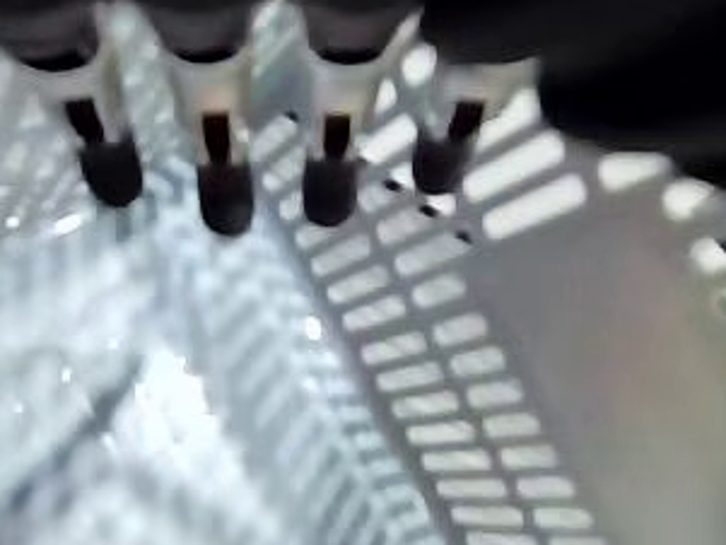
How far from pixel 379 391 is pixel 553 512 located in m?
0.071

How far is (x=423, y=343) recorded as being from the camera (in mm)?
256

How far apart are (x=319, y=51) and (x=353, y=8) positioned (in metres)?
0.031

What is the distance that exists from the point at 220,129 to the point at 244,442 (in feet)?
0.572

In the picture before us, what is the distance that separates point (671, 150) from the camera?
0.250 feet

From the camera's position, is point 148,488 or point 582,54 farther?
point 148,488

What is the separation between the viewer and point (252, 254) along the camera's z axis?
11.27 inches

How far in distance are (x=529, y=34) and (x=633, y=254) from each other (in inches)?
5.41

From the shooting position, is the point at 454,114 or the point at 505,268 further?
the point at 505,268

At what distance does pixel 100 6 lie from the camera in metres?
0.081

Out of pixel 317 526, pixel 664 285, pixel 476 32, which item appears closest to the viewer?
pixel 476 32

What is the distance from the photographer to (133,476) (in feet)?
0.785

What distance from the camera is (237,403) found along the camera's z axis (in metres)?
0.273

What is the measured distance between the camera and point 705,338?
19.2cm

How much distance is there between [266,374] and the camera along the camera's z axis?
28.3cm

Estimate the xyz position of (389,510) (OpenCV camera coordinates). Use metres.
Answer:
(0.010, 0.098, 0.303)

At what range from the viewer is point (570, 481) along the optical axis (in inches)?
9.72

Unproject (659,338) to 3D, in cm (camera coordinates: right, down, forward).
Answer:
(7.3, 1.7, 20.1)

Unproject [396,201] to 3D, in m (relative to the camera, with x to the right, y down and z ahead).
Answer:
(0.009, -0.022, 0.234)

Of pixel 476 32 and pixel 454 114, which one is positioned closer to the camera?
pixel 476 32

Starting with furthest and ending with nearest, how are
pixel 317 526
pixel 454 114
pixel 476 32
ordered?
pixel 317 526 → pixel 454 114 → pixel 476 32

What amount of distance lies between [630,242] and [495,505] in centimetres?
12.2

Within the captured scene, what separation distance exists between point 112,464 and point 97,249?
7.6cm
